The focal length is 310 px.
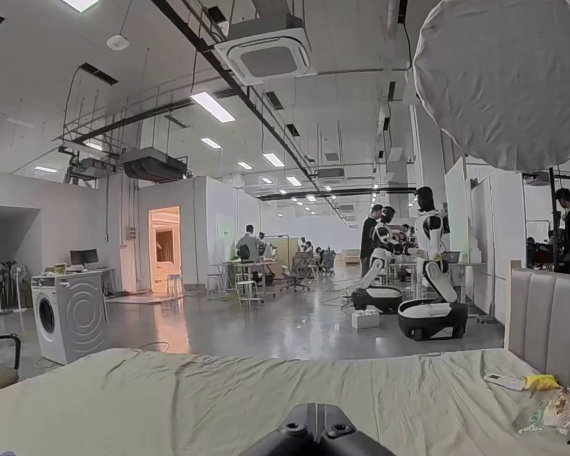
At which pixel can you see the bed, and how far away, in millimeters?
(190, 400), 833 millimeters

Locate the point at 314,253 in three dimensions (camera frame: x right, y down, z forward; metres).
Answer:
(0.693, 0.607, 7.273)

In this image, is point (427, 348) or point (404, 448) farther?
point (427, 348)

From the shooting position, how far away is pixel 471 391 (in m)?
0.715

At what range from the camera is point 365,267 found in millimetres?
4551

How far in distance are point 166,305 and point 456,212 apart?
5.428m

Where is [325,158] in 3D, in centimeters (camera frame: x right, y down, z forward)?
(108.9, -191.5, 825.4)

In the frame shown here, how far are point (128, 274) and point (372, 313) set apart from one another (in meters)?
6.371

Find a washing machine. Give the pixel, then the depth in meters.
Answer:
(71, 318), 2.318 meters

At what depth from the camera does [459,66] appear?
99.4cm

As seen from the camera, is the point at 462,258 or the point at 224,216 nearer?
the point at 462,258

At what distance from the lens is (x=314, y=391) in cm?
87.6

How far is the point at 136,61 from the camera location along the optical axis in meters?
5.586

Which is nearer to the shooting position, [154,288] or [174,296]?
[174,296]

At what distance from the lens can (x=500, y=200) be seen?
108.94 inches

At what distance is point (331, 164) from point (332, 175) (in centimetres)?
49.2

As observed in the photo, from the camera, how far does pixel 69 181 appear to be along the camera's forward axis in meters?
6.709

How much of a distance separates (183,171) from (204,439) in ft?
25.985

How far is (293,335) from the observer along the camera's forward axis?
11.183 ft
